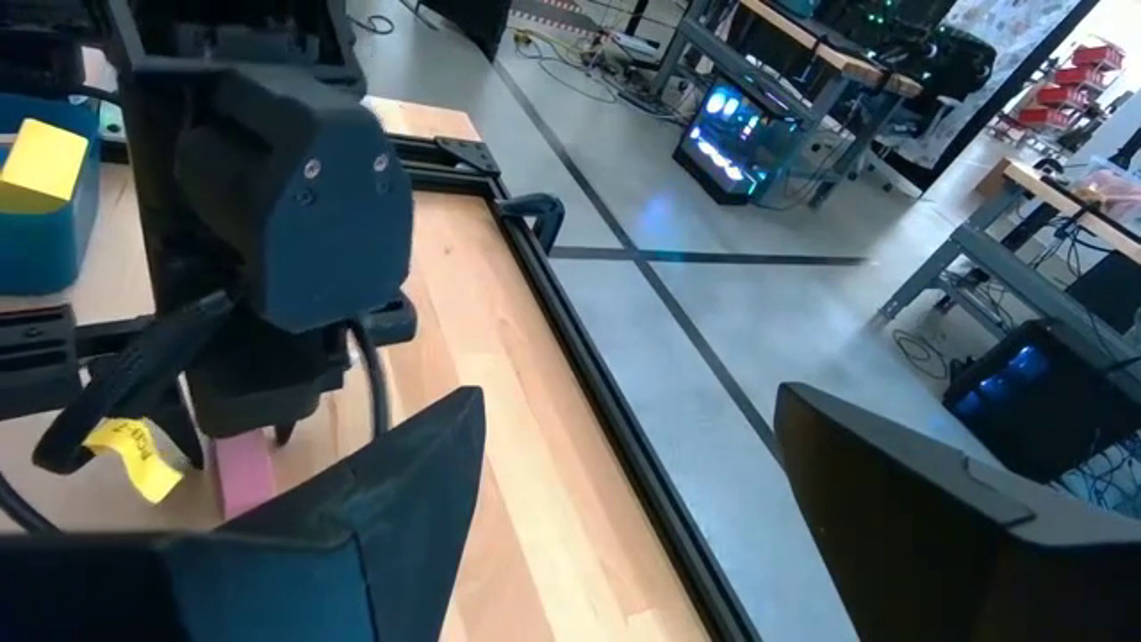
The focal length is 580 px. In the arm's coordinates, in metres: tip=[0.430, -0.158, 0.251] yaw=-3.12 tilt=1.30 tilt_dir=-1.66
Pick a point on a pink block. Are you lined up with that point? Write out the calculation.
Pink block: pixel (243, 464)
Spot straight below the gripper: below the picture
Gap right in the picture: about -0.114 m
Gap up in the picture: about 0.130 m
Picture right, in the arm's axes = (cos(yaw), sin(yaw)) = (cos(-3.12), sin(-3.12)) = (-1.000, -0.022)
Picture up, in the arm's axes = (-sin(yaw), cos(yaw)) = (0.022, -1.000)
Move = gap right * picture right + gap up * picture up = -0.114 * (-1.000, -0.022) + 0.130 * (0.022, -1.000) = (0.117, -0.127) m
New position = tip + move = (0.430, -0.158) + (0.117, -0.127) = (0.547, -0.285) m
Length of the move = sqrt(0.117^2 + (-0.127)^2) = 0.173 m
Lined up (within 0.02 m)? 0.173 >= 0.02, so no
